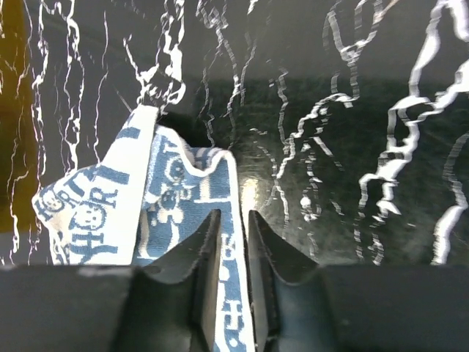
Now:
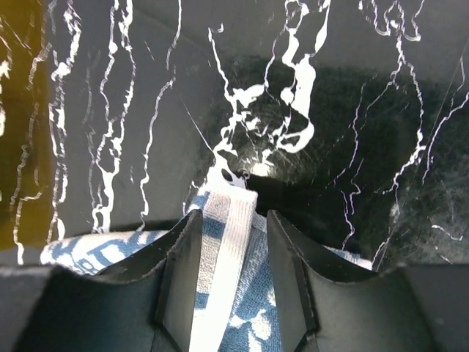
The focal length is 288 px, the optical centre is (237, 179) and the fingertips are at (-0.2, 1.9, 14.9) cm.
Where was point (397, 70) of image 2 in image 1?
[218, 45]
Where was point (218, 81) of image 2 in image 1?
[132, 69]
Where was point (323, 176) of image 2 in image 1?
[193, 113]
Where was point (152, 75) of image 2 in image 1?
[94, 73]
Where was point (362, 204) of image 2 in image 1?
[215, 125]
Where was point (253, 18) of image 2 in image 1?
[146, 29]
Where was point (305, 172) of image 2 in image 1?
[184, 114]
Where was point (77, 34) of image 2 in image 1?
[46, 55]
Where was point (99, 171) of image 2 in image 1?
[67, 145]
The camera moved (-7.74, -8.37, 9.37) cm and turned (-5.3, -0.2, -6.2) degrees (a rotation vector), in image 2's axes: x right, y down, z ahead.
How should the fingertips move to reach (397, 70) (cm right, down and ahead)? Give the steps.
Same point in image 1: (218, 45)
Lens distortion: small
Corrected for the turn = (218, 45) rotated by (5.3, 0.2, 6.2) degrees = (235, 10)
Disparity in x = 235 − 397 = -162 px
Pixels from centre = 235 − 237 = -2 px
Depth = (focal length × move right − pixels from centre × move ahead) / disparity = (288 × (-7.74) − (-2) × 9.37) / (-162) = (-2229.12 − (-18.74)) / (-162) = -2210.38 / (-162) = 13.6 cm
Right of the camera ≈ 7.7 cm
Down from the camera ≈ -5.2 cm
From the fingertips = (right, down, depth) − fingertips = (7.7, -5.2, 13.6) − (-0.2, 1.9, 14.9) = (7.9, -7.1, -1.3) cm
Between the fingers? no
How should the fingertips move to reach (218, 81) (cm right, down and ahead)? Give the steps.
Same point in image 1: (132, 69)
Lens distortion: small
Corrected for the turn = (132, 69) rotated by (5.3, 0.2, 6.2) degrees = (143, 26)
Disparity in x = 143 − 218 = -75 px
Pixels from centre = 143 − 237 = -94 px
Depth = (focal length × move right − pixels from centre × move ahead) / disparity = (288 × (-7.74) − (-94) × 9.37) / (-75) = (-2229.12 − (-880.78)) / (-75) = -1348.34 / (-75) = 18.0 cm
Right of the camera = (x − centre x) × depth / focal length = (218 − 237) × 18.0 / 288 = -1.2 cm
Down from the camera = (y − centre y) × depth / focal length = (81 − 179) × 18.0 / 288 = -6.1 cm
From the fingertips = (right, down, depth) − fingertips = (-1.2, -6.1, 18.0) − (-0.2, 1.9, 14.9) = (-1.0, -8.0, 3.1) cm
Between the fingers? no
